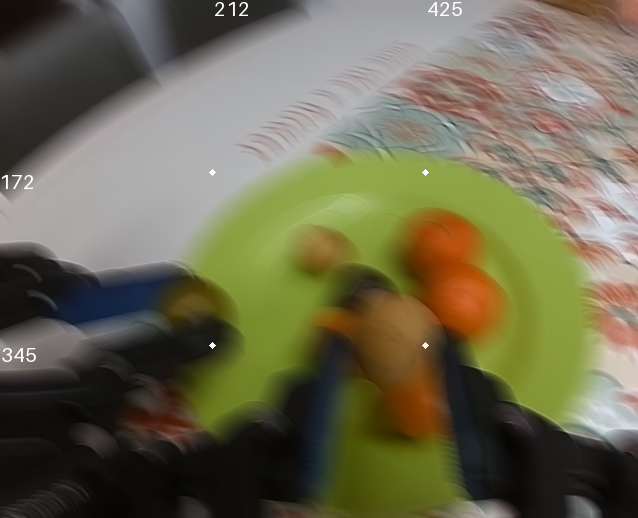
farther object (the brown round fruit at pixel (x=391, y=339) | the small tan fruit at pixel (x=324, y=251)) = the small tan fruit
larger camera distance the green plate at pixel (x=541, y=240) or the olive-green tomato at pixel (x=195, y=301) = the green plate
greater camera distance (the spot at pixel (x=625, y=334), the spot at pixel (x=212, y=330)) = the spot at pixel (x=625, y=334)
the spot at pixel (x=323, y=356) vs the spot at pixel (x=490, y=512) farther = the spot at pixel (x=490, y=512)
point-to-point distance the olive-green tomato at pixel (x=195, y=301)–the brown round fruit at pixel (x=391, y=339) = 8 cm
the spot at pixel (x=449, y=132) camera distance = 32 cm
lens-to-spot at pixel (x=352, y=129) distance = 33 cm
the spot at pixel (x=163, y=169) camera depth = 33 cm
